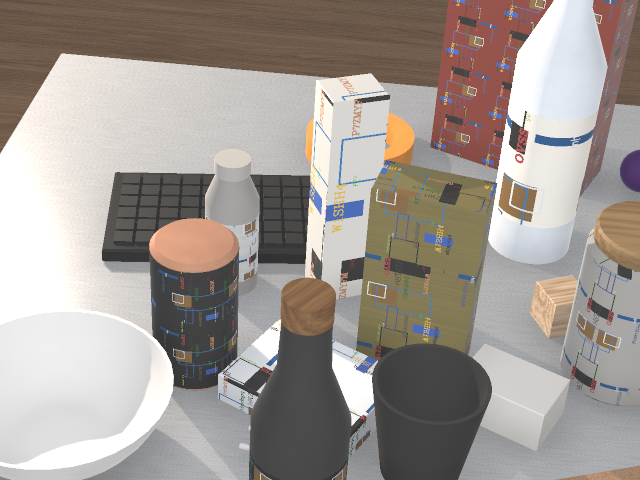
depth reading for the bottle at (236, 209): 96.4 centimeters.
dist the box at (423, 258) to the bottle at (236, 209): 17.1 centimeters.
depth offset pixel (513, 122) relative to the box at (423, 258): 13.6 centimeters.
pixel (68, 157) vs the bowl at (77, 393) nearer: The bowl at (77, 393).
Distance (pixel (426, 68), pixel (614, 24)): 215.7 centimeters.
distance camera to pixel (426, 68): 320.7 centimeters.
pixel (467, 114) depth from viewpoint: 119.4 centimeters.
